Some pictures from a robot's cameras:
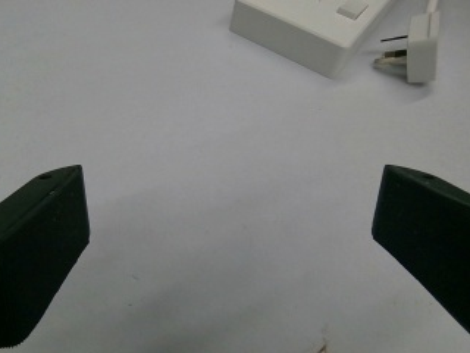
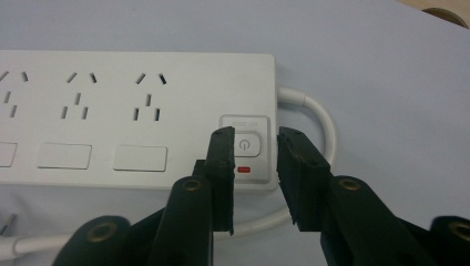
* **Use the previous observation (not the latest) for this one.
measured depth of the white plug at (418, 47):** 20.7 centimeters
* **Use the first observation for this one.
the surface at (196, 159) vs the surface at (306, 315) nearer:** the surface at (306, 315)
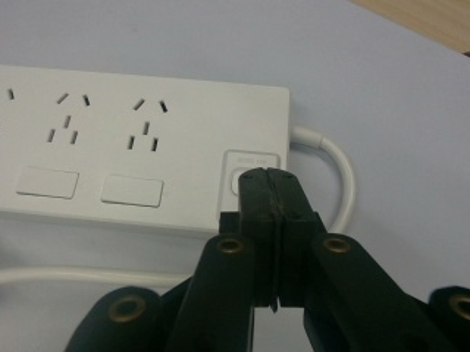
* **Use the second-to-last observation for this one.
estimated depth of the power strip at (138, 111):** 14.4 centimeters
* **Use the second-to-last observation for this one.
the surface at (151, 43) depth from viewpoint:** 18.7 centimeters
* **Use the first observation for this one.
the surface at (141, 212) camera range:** 13.9 centimeters
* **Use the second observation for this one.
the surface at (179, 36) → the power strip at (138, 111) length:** 7.8 centimeters
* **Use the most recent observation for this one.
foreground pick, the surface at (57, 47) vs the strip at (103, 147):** the strip at (103, 147)
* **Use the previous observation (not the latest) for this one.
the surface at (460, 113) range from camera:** 16.2 centimeters
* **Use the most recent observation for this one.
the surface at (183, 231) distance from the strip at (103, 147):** 6.2 centimeters
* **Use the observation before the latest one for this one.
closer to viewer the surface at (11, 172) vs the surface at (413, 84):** the surface at (11, 172)
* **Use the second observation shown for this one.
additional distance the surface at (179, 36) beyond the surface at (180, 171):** 5.5 centimeters
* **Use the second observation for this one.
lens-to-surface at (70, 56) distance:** 15.7 centimeters
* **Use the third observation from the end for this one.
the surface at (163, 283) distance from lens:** 12.4 centimeters
